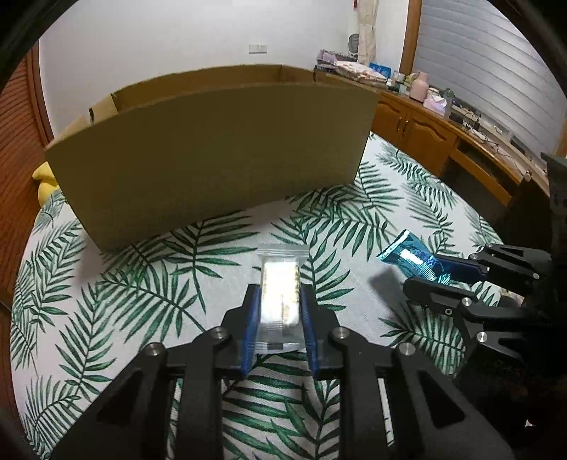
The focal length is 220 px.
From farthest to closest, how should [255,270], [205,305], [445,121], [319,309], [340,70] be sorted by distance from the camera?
[340,70] > [445,121] > [255,270] > [205,305] > [319,309]

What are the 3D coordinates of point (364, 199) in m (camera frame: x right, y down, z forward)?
(0.099, -0.043, 0.248)

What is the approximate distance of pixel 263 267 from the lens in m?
0.129

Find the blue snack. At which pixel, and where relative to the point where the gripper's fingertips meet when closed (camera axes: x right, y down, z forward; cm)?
(411,257), offset (9.5, -1.8, 0.9)

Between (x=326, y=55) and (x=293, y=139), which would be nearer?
(x=293, y=139)

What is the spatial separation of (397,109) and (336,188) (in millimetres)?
1402

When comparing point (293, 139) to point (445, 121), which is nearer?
point (293, 139)

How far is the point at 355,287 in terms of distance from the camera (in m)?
0.167

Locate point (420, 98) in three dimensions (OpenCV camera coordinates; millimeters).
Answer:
(1005, -996, 1109)

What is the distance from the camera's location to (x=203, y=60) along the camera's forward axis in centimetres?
129.0

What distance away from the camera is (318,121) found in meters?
0.174

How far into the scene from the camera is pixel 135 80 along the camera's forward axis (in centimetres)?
110.9

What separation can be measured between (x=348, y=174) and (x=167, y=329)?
0.249 meters

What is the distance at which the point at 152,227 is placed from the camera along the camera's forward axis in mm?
177

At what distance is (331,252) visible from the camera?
0.624ft

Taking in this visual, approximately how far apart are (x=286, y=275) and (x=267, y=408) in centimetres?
8.8

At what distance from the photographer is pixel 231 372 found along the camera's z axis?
0.216 feet

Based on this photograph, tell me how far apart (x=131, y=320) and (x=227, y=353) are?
0.115 m

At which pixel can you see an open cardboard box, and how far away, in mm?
(213,156), 157 mm

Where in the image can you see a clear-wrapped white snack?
[280, 283]

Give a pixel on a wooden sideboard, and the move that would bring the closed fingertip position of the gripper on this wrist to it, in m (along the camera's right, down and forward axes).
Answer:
(443, 138), offset (0.957, -0.608, 0.803)
